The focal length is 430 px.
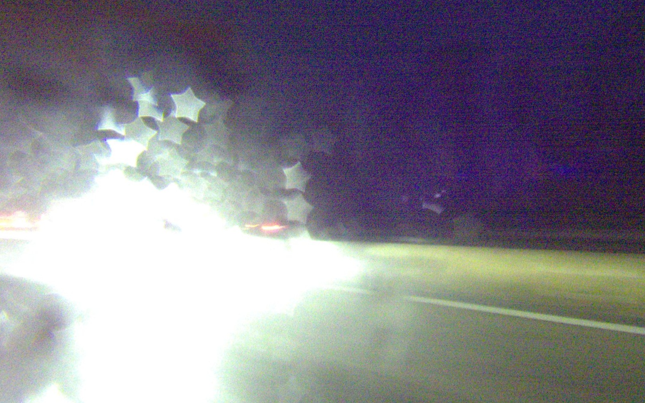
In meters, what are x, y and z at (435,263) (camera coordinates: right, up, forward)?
(2.01, -1.07, 7.60)

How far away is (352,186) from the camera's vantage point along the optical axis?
66460 millimetres

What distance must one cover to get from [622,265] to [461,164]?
57.1m

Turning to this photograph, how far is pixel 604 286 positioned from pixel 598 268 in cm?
26

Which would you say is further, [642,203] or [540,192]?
[540,192]

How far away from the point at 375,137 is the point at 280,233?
48389mm

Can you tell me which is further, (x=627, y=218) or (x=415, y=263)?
(x=627, y=218)

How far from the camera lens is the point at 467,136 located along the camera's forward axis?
199 ft

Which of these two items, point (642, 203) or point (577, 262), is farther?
point (642, 203)

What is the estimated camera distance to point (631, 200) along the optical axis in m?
33.5

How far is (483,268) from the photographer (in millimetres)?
7030

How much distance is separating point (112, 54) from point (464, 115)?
6416cm

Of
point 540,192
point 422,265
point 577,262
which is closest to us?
point 577,262

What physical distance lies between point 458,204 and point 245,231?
47.7m

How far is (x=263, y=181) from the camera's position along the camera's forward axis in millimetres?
2421

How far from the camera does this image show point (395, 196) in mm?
61278

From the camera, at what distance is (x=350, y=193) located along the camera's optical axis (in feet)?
218

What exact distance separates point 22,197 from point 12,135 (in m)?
9.16

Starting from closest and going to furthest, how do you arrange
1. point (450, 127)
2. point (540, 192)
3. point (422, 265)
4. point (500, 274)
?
point (500, 274) < point (422, 265) < point (540, 192) < point (450, 127)

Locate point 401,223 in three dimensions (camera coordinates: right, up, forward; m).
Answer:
(11.44, -3.00, 61.54)

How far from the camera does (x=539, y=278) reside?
6.49 metres

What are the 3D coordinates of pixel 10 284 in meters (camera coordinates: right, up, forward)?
(-7.15, -1.85, 9.70)

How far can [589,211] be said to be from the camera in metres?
42.8
